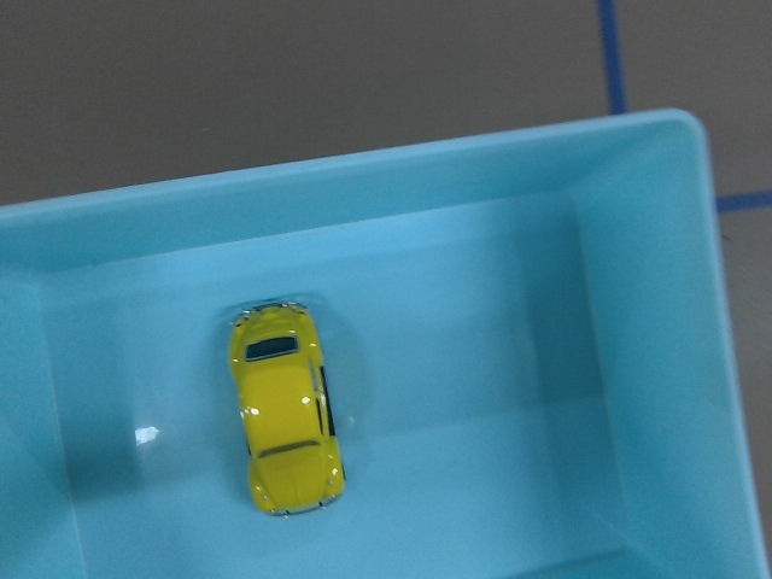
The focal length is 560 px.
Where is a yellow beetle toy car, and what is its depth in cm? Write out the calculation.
Pixel: (278, 361)
Opposite edges: (264, 305), (302, 510)
Size in the image = √((302 - 264)² + (510 - 305)²) = 208 px
True size ≈ 10.4 cm
Distance from the camera = focal length × true size / size in the image = 560 × 10.4 / 208 = 28.0 cm
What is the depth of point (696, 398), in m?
0.248
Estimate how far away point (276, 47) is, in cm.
31.8
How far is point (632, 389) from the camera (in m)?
0.296
